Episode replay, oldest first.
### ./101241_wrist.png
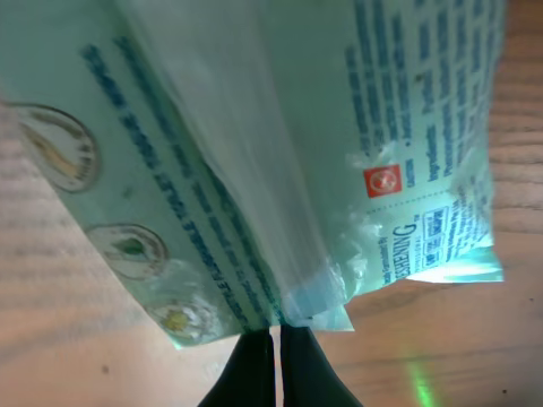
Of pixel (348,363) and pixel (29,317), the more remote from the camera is pixel (348,363).
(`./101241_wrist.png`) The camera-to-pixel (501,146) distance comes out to 4 inches.
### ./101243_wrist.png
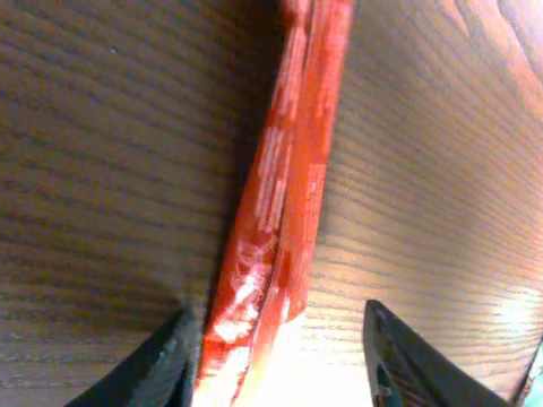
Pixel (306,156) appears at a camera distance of 4 inches.
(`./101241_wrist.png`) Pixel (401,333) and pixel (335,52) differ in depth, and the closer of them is pixel (335,52).
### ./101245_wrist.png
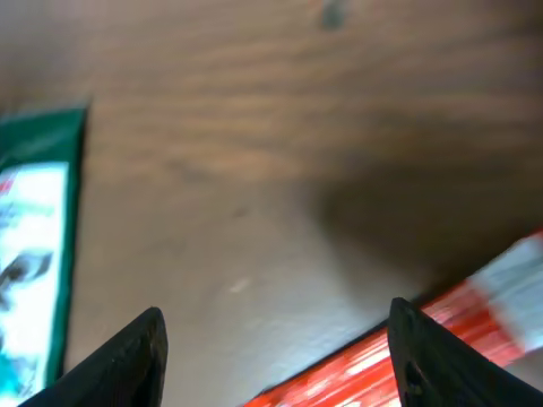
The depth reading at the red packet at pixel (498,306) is 5 inches.
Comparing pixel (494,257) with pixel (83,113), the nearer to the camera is pixel (494,257).
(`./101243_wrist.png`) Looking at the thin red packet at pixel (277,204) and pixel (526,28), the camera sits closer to the thin red packet at pixel (277,204).
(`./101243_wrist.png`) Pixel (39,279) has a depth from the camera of 3 inches.
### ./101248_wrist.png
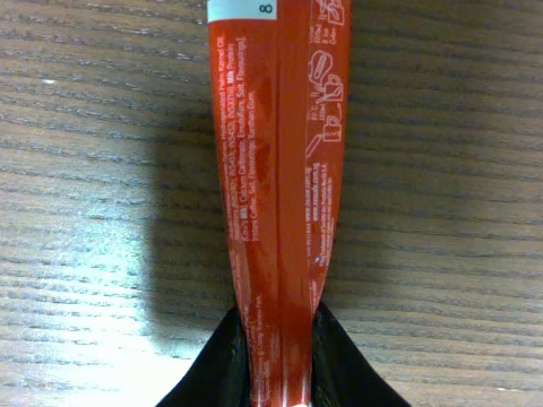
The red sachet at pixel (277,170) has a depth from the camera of 3 inches.
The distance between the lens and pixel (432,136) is 3 inches.
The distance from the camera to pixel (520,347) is 4 inches.
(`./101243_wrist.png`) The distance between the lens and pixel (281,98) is 3 inches.
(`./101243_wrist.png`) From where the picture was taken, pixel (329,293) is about 5 inches away.
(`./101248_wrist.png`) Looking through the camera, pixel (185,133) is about 3 inches away.
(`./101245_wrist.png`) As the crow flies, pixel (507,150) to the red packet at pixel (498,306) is 2 inches.
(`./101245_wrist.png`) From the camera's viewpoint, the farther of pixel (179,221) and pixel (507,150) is pixel (179,221).
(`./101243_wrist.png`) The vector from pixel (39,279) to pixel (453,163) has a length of 6 inches.
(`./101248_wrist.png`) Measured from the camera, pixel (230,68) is 3 inches away.
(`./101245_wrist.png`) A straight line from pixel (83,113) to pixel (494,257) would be 9 inches long.
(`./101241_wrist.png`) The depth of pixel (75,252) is 4 inches.
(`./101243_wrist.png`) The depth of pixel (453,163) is 6 inches.
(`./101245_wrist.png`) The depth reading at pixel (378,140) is 6 inches.
